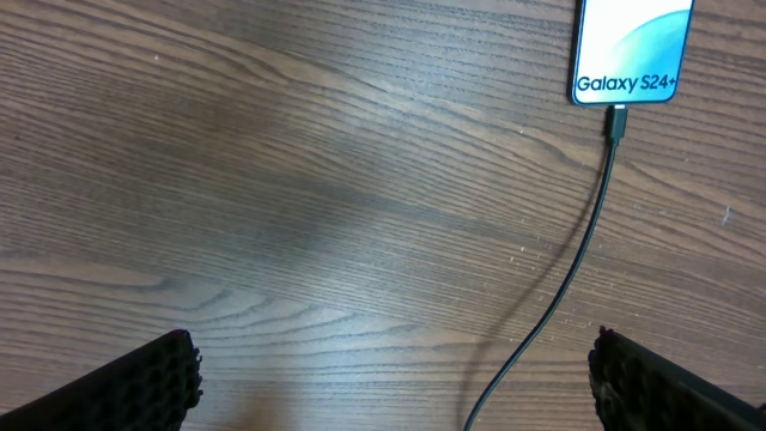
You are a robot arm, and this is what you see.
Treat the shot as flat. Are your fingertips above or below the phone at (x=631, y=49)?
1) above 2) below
2
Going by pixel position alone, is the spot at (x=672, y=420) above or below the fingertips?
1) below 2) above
1
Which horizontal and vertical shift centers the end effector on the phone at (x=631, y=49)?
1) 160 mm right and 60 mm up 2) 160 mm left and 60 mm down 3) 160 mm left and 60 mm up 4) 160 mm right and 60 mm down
1
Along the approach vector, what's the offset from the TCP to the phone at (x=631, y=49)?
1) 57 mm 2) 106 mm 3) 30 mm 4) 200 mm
4
